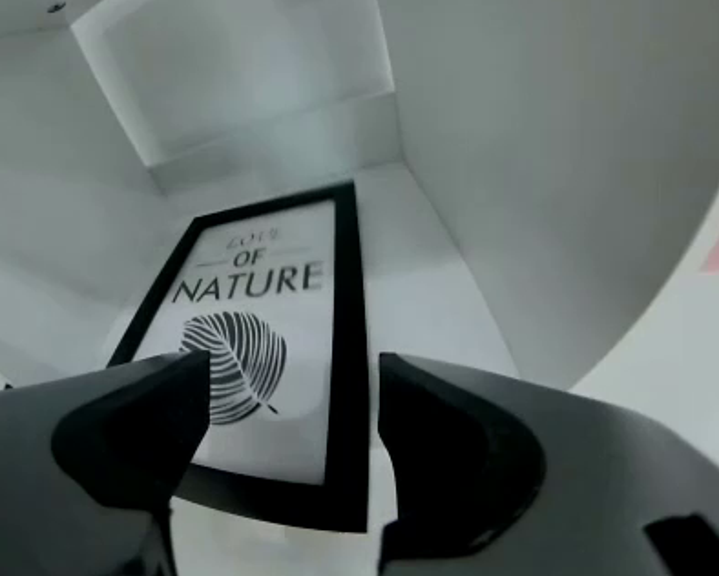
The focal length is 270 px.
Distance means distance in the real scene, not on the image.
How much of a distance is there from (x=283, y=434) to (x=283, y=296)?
7.6 centimetres

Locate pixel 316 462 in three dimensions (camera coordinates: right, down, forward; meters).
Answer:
(-0.014, 0.070, 0.106)

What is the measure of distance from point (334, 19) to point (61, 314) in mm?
315

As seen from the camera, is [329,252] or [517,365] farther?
[329,252]

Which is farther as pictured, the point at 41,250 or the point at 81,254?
the point at 81,254

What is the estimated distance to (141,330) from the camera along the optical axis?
0.154 metres

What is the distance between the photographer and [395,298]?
0.530ft

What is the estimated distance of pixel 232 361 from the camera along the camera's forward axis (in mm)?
137

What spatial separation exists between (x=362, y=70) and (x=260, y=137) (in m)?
0.116

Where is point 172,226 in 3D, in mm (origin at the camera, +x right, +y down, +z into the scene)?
(-196, -57, 244)

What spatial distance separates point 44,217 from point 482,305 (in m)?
0.281

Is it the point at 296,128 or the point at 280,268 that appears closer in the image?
the point at 280,268

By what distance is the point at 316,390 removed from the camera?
12.4 cm

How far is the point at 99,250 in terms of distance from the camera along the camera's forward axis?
0.523 feet

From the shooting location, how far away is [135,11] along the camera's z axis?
107 mm

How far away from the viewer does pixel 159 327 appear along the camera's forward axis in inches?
6.12

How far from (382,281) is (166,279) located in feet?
0.526

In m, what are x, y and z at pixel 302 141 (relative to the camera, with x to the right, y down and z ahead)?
(-0.050, -0.136, 0.228)

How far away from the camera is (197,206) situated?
248 millimetres

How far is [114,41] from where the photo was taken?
11.8 centimetres

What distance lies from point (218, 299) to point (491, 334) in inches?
6.20
